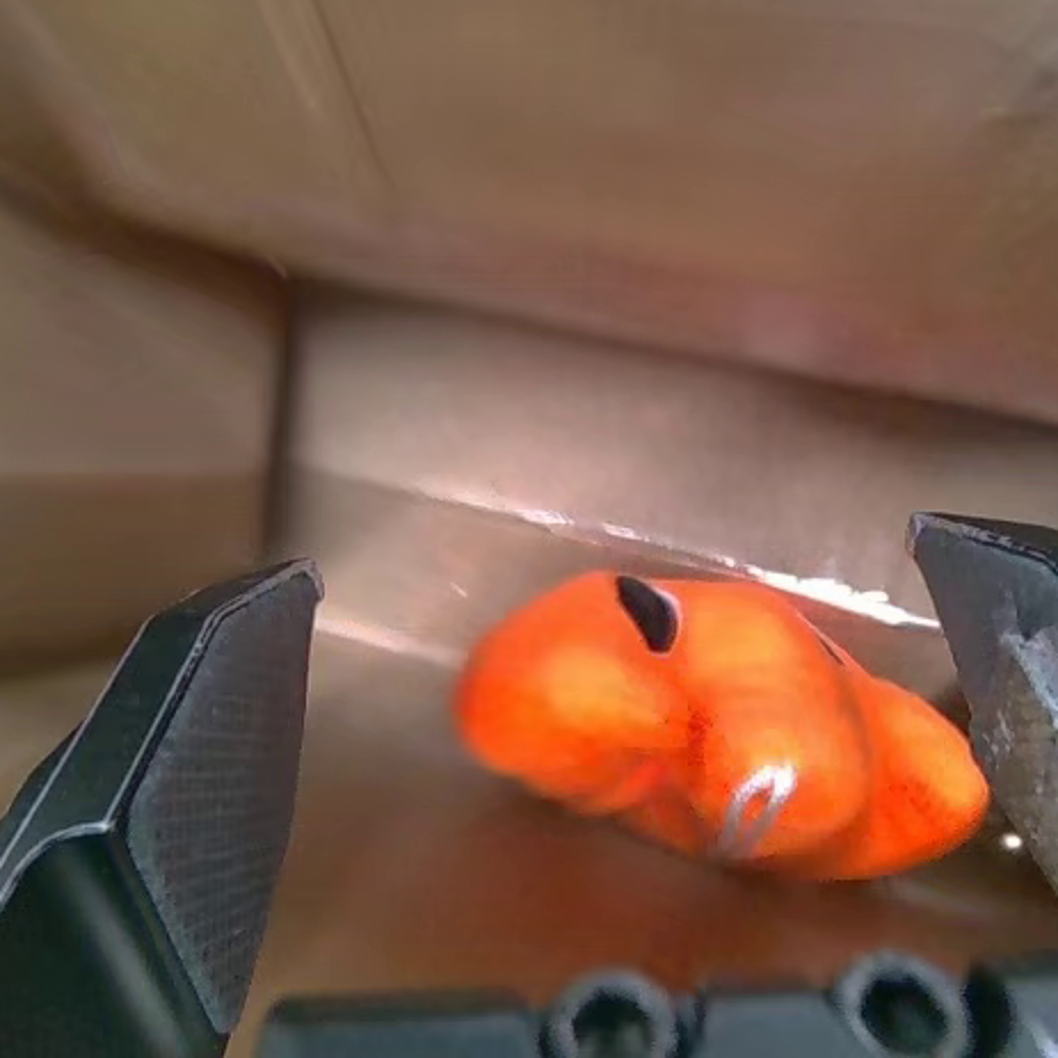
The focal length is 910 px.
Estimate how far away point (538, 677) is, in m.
0.174
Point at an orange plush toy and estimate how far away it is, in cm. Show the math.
Pixel: (682, 709)
Edges: (494, 629), (982, 818)
Size in pixels = sqrt((982 - 494)**2 + (818 - 629)**2) = 523 px
Physical size ~ 10.4 cm
Distance from the camera = focal length * physical size / size in pixels = 910 * 10.4 / 523 = 18.1 cm
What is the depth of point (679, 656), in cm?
18.0
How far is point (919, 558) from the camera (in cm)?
10.9
